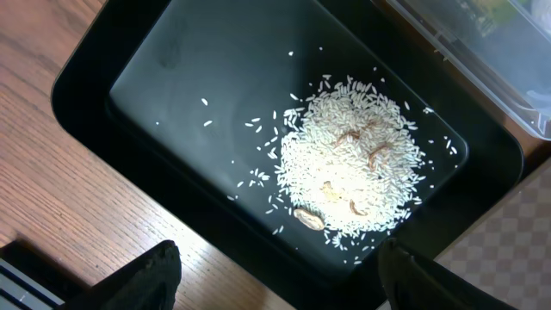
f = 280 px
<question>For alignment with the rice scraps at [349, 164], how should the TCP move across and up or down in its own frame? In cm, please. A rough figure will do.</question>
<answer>You'd move 6 centimetres right and 3 centimetres down.</answer>
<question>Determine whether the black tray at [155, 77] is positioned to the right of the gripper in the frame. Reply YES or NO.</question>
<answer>NO</answer>
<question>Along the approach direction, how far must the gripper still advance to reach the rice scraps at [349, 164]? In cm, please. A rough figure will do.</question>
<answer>About 12 centimetres along the axis.</answer>
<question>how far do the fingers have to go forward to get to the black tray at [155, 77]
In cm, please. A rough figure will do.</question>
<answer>Approx. 15 centimetres.</answer>
